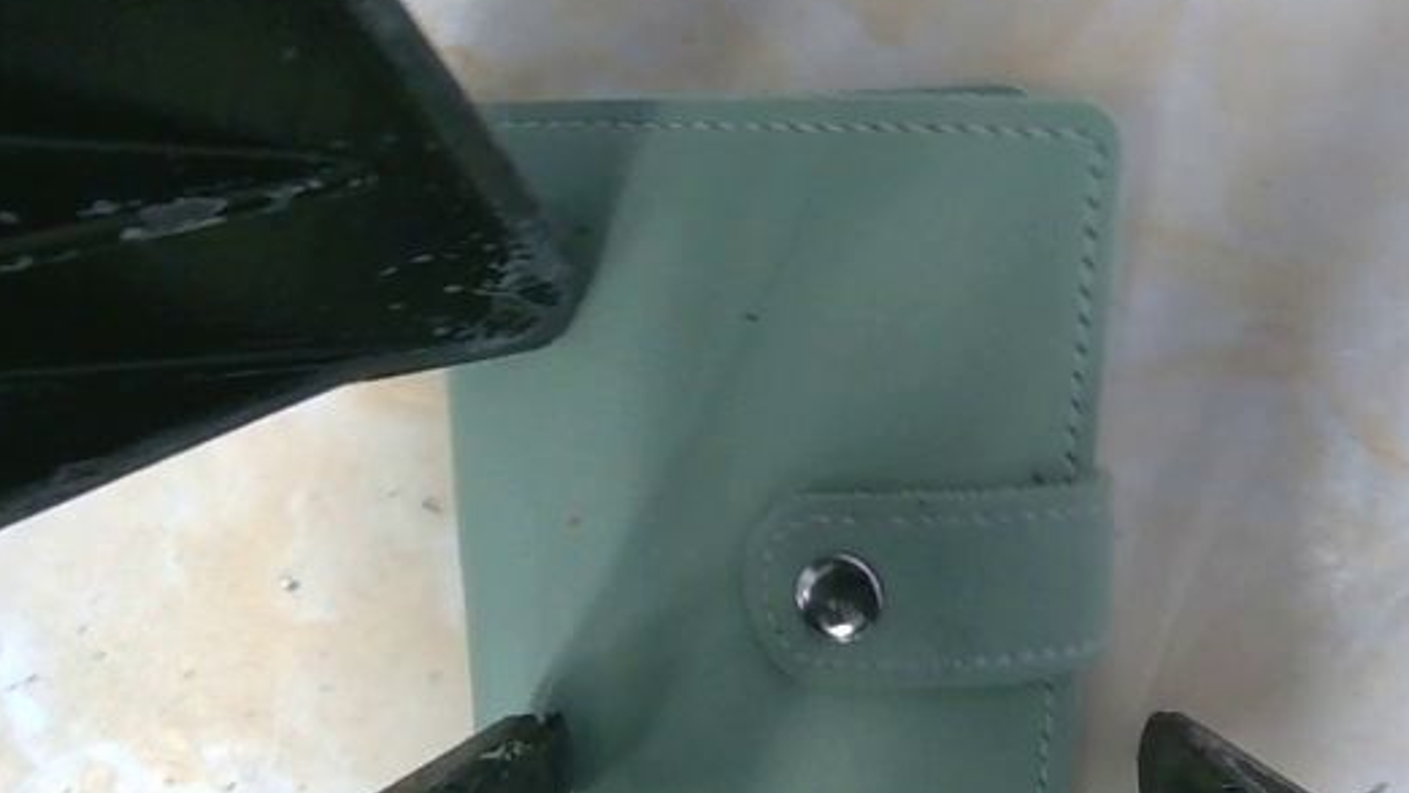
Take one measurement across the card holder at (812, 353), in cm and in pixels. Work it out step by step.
Physical size: about 8.0 cm
Edge pixels: (460, 530), (1109, 543)
Apparent size = sqrt((1109 - 460)^2 + (543 - 530)^2) = 649 px
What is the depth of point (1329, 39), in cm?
13.0
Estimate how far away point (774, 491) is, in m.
0.135
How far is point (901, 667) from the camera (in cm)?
13.5
